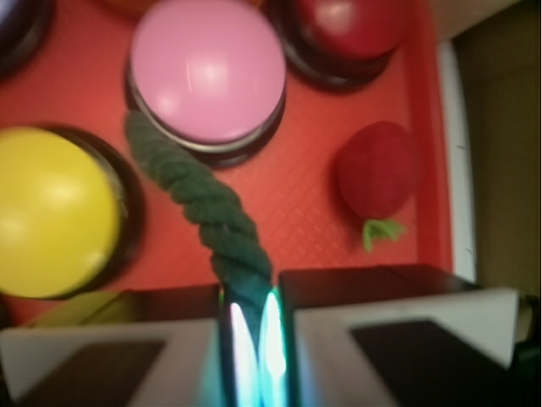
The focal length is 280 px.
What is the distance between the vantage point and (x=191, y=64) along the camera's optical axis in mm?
125

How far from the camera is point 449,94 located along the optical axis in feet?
0.675

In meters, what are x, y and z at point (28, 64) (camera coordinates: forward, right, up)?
(0.137, -0.124, 0.077)

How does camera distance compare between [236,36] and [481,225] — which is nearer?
[236,36]

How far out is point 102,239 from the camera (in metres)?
0.118

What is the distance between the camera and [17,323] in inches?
5.38

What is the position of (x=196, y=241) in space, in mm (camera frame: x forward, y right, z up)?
(159, -35, -19)

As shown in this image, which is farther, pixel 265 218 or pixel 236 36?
pixel 265 218

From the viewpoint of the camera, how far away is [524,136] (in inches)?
7.25

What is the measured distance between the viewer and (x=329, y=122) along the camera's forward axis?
0.177 m

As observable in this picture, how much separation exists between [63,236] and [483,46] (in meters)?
0.307

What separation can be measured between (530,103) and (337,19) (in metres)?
0.160

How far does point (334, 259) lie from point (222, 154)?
0.097 metres

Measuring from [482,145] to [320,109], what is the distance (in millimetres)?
142

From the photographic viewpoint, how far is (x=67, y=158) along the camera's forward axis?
0.367ft

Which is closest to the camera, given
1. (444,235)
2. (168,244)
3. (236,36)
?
(236,36)

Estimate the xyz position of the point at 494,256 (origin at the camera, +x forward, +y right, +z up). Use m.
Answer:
(0.209, 0.191, -0.039)

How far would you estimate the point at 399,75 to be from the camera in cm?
19.0

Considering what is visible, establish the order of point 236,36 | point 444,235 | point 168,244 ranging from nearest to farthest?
point 236,36 < point 168,244 < point 444,235

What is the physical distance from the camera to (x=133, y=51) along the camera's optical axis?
12.0 centimetres

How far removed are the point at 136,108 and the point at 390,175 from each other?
0.436 feet

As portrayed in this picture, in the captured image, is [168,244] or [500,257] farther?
[500,257]
